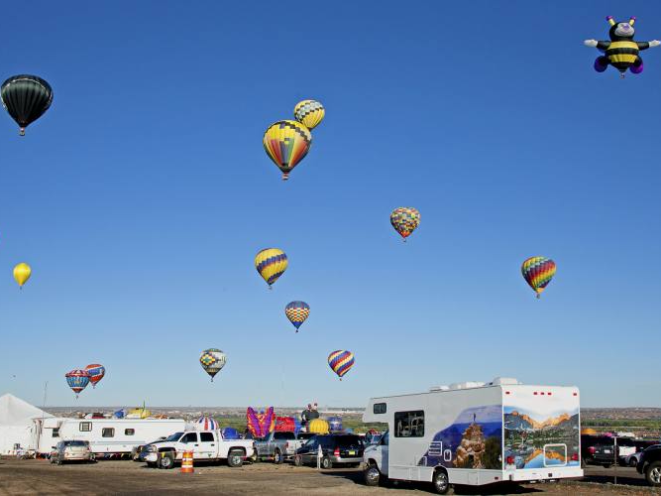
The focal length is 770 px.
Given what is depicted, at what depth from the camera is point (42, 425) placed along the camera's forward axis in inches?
1797

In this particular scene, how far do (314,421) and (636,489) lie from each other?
127 feet

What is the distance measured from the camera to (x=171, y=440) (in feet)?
114

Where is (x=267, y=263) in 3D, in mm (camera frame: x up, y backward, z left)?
(-1078, -53799, 4443)

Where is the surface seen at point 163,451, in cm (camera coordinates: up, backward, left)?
(-904, -3404, 743)

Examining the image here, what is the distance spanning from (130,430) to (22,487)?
1940cm

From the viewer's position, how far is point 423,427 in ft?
71.4

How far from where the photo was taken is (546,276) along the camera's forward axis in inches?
1952

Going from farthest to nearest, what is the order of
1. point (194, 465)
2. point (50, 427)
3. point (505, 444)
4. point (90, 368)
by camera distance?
point (90, 368) → point (50, 427) → point (194, 465) → point (505, 444)

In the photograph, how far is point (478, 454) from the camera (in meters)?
19.5

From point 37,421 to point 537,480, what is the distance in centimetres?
3595

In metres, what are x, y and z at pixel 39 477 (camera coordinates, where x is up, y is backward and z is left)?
(-8.35, -27.89, 10.60)

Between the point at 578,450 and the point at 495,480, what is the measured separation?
2.65m

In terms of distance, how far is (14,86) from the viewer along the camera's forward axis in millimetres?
36859

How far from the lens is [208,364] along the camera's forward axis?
67.1 metres

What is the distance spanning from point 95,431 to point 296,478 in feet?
59.5

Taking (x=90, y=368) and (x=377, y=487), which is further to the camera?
(x=90, y=368)

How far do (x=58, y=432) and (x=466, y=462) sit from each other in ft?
103

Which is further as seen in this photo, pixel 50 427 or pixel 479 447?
pixel 50 427

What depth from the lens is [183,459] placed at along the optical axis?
101ft

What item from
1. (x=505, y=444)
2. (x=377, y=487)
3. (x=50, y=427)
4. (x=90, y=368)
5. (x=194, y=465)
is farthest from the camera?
(x=90, y=368)

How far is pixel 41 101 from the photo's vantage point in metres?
37.2

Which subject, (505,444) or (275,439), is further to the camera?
(275,439)
